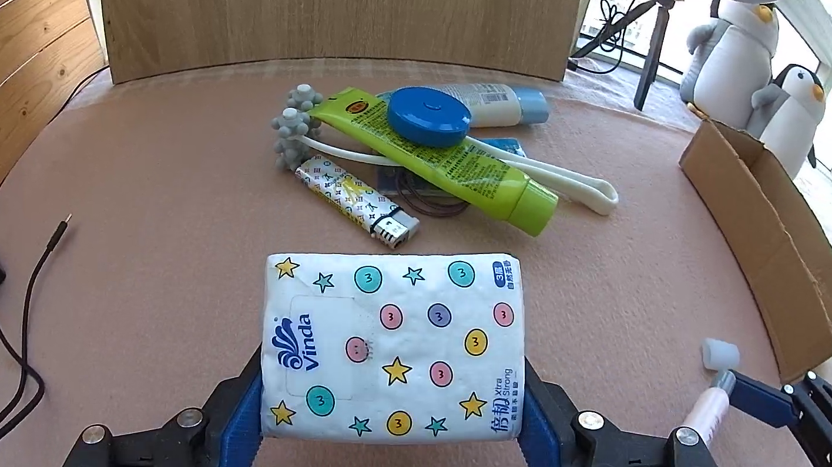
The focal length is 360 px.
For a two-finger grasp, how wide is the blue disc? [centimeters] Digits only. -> 4.7
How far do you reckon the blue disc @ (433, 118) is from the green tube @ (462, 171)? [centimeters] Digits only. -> 3.4
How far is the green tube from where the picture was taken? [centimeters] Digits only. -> 19.3
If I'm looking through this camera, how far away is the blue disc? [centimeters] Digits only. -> 19.2
